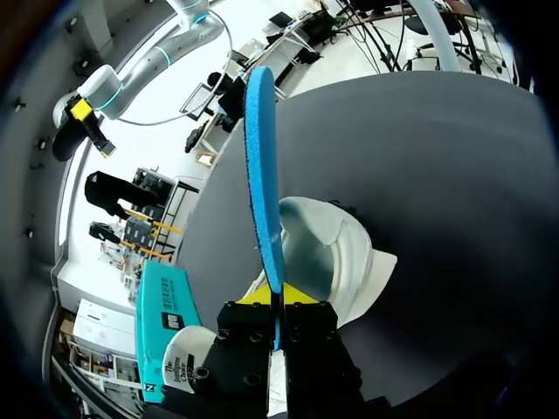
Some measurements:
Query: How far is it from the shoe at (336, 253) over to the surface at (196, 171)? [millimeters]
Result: 3087
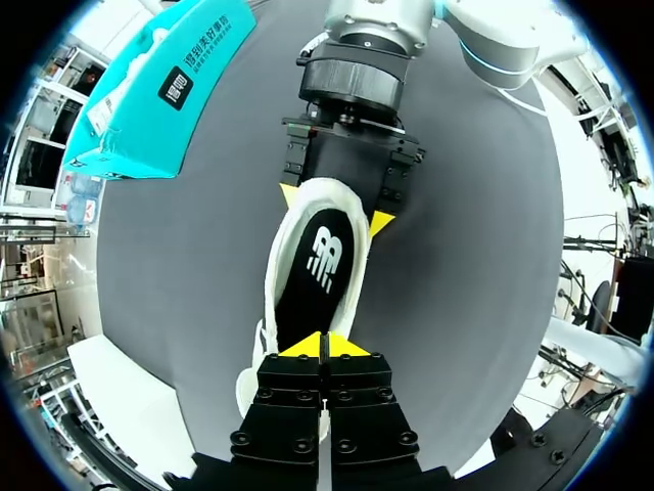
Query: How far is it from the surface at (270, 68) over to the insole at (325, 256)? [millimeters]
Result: 322
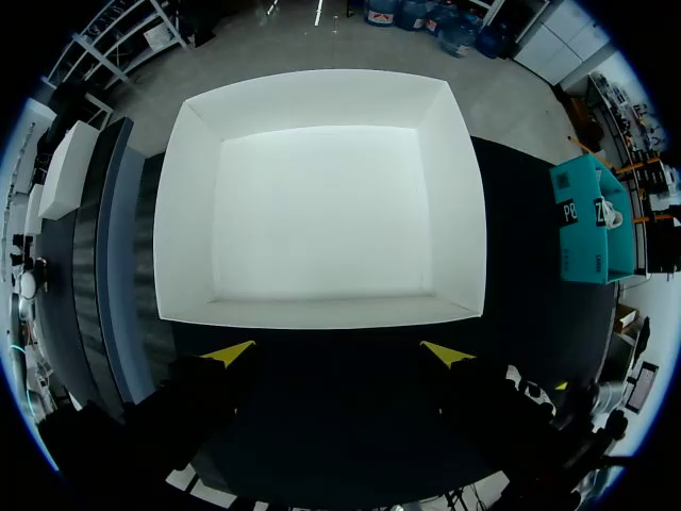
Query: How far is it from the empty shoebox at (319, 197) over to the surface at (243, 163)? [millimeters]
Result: 156
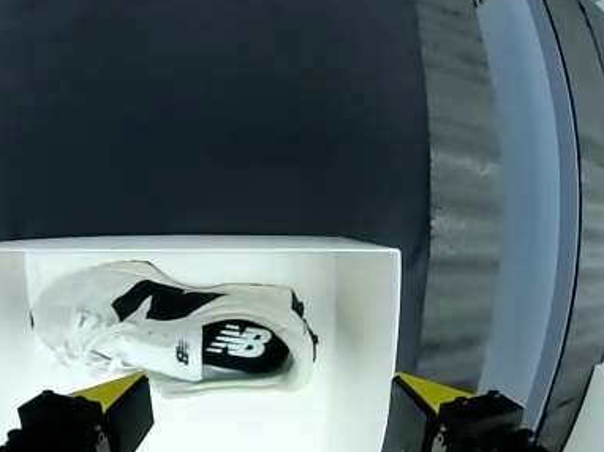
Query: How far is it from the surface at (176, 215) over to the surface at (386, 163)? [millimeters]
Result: 238
